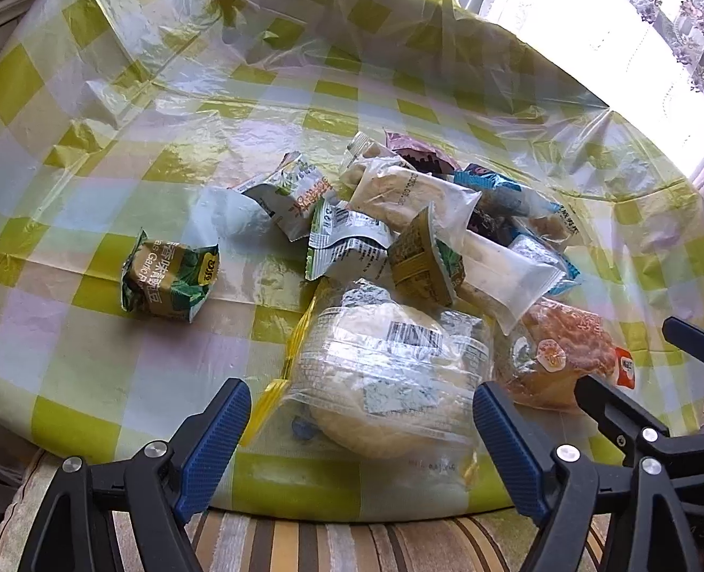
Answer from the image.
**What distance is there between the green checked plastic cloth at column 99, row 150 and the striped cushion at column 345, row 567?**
33.9 centimetres

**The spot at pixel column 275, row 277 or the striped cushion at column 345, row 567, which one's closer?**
The striped cushion at column 345, row 567

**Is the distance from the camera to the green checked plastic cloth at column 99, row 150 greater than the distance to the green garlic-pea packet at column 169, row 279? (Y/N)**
Y

